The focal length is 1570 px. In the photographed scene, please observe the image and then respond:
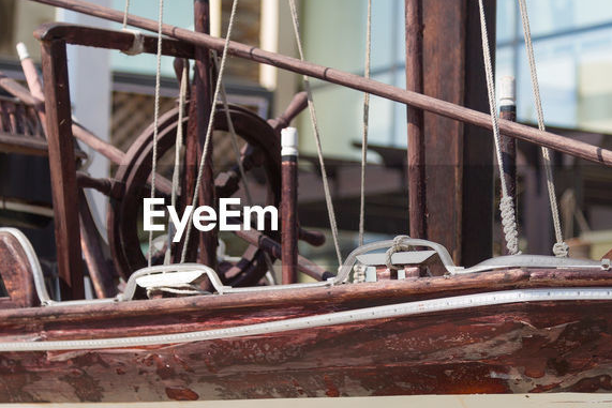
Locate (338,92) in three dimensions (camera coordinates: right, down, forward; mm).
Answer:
(238, -823, 11606)

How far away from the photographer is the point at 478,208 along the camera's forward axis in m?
3.48

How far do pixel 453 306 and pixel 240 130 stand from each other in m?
1.32

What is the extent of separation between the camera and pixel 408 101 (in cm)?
313

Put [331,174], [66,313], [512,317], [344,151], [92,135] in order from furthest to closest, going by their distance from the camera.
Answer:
[344,151] > [331,174] > [92,135] > [66,313] > [512,317]

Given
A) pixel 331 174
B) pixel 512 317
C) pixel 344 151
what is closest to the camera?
pixel 512 317

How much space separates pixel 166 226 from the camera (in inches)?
139

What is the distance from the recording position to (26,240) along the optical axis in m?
3.19

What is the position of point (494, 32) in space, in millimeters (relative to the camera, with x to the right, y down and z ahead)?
(397, -361, 3307)

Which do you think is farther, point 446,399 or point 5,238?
point 5,238

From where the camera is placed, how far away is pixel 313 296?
2731 millimetres

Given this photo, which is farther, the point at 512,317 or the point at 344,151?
the point at 344,151

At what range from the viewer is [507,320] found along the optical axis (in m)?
2.56

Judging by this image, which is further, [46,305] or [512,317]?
[46,305]

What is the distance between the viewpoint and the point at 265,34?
11.4m

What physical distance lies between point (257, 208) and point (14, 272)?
1.73ft

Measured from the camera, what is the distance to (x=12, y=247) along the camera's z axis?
3.22m

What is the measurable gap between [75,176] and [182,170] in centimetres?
37

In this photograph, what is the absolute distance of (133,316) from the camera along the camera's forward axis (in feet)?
9.69

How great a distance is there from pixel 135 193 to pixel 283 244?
19.7 inches

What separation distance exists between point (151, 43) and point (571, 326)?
1.29 m

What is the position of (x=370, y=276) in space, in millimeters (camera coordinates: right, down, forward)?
(113, 129, 2768)

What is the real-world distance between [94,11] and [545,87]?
22.6 ft
